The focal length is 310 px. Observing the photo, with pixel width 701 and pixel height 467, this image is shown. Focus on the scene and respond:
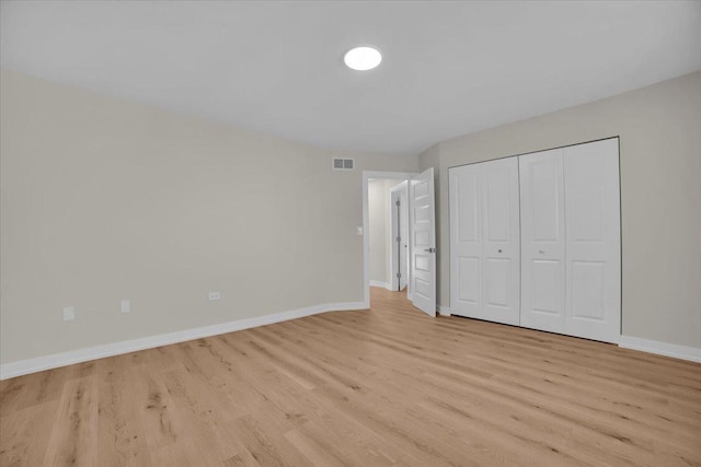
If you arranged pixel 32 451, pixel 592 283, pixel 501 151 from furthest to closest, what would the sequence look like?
pixel 501 151
pixel 592 283
pixel 32 451

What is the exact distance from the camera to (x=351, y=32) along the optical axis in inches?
82.4

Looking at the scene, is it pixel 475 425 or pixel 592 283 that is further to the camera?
pixel 592 283

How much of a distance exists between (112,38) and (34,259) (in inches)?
75.9

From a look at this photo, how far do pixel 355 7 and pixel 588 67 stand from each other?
6.79ft

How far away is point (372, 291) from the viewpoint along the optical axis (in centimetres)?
659

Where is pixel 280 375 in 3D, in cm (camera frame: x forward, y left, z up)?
(250, 56, -114)

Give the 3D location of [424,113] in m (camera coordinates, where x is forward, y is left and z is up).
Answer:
(3.47, -0.82, 1.34)

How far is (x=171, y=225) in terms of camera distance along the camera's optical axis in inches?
133

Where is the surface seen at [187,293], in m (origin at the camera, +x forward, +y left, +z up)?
(3.47, 1.81, -0.67)

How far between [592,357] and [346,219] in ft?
11.0

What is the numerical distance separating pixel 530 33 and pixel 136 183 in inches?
144

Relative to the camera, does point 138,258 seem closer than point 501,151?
Yes

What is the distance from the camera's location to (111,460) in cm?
154

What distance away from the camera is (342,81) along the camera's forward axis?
2.75 meters

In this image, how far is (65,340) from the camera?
2.76m

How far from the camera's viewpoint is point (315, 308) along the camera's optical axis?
15.2ft

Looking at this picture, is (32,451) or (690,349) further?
(690,349)

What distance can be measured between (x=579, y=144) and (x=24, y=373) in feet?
18.4

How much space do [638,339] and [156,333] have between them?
480 cm

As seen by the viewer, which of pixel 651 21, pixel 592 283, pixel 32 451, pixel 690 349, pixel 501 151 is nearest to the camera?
pixel 32 451

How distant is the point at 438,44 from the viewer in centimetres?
224

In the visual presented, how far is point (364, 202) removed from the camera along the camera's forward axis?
498cm
